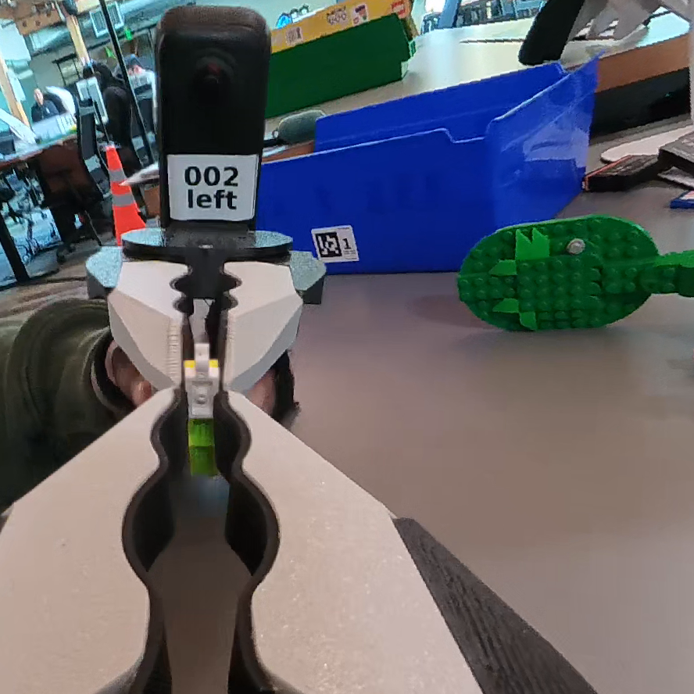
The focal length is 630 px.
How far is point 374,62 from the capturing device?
124.8 centimetres

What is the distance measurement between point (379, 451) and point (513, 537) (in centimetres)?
8.5

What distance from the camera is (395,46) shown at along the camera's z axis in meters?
1.23

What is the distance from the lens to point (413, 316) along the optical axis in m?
0.46

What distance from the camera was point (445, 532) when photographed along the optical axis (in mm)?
257

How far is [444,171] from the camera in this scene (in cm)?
48.3

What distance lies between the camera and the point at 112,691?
0.06 meters

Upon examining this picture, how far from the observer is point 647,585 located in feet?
0.73

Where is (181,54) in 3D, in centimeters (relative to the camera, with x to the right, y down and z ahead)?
(-6.6, -10.9, 25.4)

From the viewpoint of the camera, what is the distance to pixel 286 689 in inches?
2.55

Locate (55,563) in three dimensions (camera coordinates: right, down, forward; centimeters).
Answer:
(-4.0, 3.0, 7.6)

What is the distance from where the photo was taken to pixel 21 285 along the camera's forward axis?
4247 millimetres

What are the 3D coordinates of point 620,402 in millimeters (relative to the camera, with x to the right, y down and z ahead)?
(120, 30, 323)
